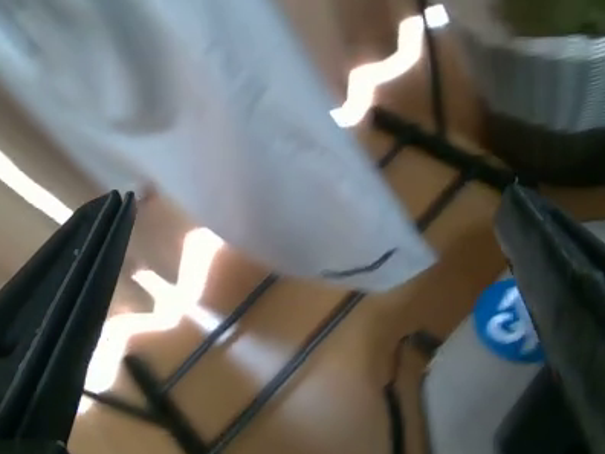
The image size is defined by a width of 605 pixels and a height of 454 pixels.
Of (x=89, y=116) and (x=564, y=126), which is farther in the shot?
(x=564, y=126)

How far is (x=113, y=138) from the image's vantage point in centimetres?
49.2

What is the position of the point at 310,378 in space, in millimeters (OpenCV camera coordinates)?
(15, 256, 843)

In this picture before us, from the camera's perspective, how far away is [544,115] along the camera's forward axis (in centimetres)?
78.1

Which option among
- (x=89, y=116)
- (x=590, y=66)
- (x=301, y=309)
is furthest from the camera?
(x=301, y=309)

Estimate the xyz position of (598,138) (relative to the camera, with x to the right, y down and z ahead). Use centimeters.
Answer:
(46.0, -13.8, 79.1)

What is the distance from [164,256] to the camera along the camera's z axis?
95.7 centimetres

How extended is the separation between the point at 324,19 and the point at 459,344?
54.1 cm

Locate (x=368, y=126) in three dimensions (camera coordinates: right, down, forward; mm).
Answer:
(139, -212, 1049)

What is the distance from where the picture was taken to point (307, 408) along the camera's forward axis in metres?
0.822

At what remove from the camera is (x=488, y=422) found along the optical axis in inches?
21.46

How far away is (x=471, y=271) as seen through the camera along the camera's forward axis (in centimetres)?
86.3

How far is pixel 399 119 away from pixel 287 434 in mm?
647

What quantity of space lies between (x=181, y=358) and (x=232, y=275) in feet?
0.599

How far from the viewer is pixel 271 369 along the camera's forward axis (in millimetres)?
866

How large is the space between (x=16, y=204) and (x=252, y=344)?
0.456m

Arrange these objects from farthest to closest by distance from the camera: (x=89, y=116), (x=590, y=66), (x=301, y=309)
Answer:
(x=301, y=309) > (x=590, y=66) > (x=89, y=116)

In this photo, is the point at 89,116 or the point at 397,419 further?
the point at 397,419

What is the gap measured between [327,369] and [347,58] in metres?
0.543

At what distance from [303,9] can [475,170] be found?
17.53 inches

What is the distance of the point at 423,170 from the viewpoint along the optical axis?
99.6 centimetres

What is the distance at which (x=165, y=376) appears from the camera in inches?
35.75

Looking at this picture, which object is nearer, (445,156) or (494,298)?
(494,298)
